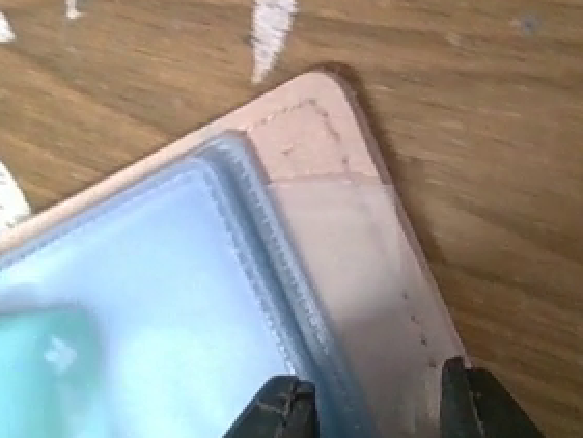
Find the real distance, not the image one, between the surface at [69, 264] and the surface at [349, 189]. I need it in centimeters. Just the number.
3.9
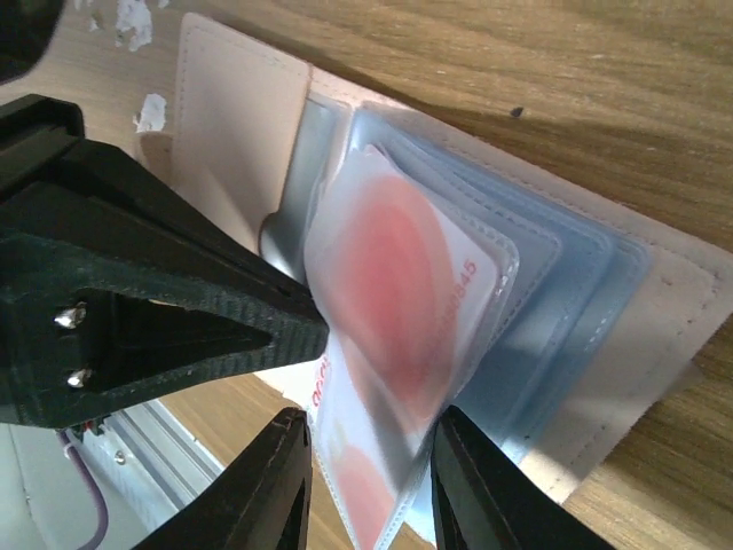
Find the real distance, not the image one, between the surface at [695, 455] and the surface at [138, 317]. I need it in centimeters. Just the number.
14.3
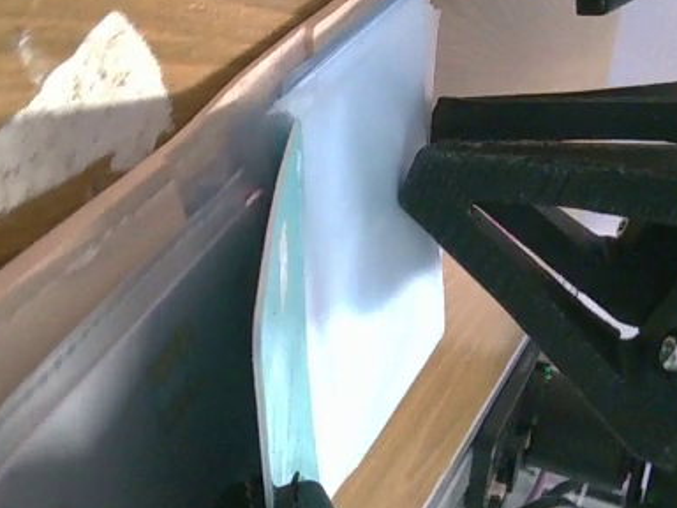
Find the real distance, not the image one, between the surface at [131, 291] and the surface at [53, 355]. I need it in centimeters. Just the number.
1.3
